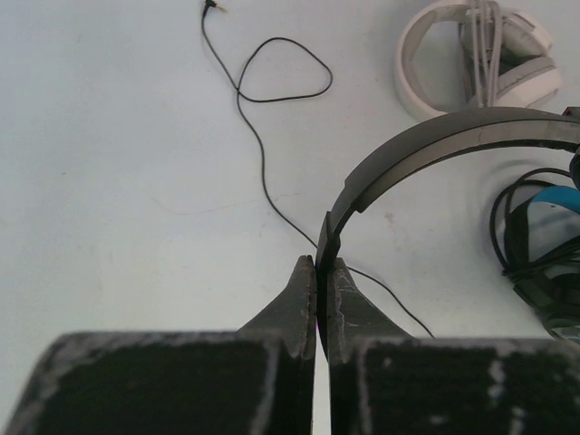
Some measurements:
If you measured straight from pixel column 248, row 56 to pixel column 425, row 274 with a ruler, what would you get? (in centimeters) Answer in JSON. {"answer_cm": 34.9}
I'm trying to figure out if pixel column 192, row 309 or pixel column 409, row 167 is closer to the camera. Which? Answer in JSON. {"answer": "pixel column 409, row 167"}
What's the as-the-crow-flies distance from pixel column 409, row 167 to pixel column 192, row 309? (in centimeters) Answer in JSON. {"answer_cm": 36.1}
